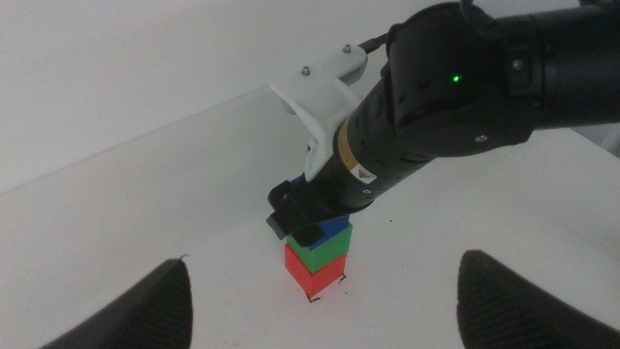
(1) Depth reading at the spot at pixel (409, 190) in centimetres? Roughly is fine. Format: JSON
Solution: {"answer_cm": 60}
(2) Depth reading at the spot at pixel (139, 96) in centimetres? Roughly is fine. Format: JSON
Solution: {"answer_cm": 63}
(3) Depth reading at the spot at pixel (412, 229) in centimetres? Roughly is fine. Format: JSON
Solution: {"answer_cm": 56}
